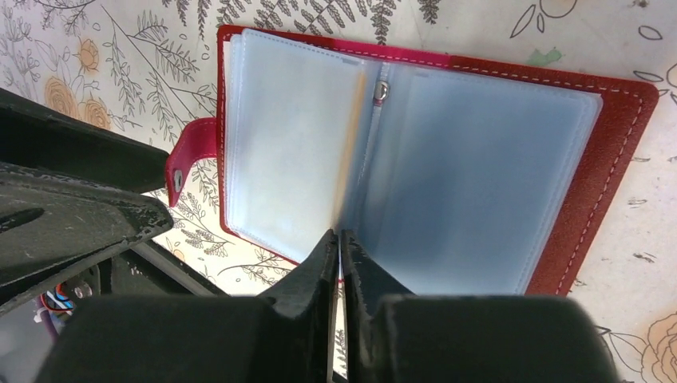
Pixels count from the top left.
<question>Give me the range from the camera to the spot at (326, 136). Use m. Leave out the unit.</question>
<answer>0.137</answer>
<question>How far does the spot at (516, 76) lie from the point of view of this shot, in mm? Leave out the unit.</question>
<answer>108</answer>
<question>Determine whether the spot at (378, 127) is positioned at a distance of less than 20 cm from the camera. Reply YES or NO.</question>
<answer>YES.</answer>
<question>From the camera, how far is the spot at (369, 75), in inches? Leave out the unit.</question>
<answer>4.9</answer>
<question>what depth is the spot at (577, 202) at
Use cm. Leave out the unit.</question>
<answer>10.9</answer>
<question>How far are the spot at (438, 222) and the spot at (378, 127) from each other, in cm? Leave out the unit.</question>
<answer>4.2</answer>
